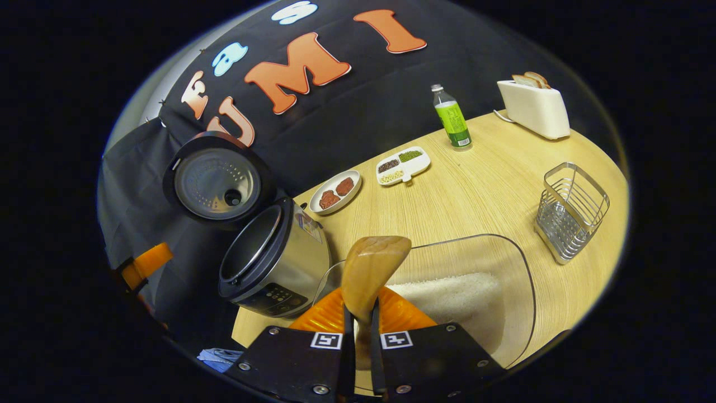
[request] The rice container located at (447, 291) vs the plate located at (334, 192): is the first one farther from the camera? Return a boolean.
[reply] False
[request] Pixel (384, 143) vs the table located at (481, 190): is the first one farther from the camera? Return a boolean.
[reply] True
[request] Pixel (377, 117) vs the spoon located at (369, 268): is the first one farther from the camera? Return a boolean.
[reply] True
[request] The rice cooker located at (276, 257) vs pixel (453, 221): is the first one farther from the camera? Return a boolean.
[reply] False
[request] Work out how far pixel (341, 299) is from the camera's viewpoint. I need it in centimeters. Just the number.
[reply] 10.6
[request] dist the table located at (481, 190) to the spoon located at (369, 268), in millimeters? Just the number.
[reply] 304
